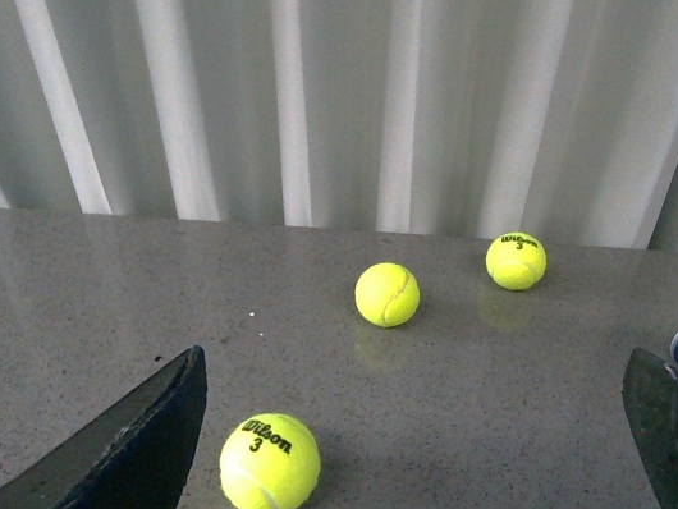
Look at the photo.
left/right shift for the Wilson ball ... Left by 68 mm
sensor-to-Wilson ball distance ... 321 mm
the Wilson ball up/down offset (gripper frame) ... Down by 200 mm
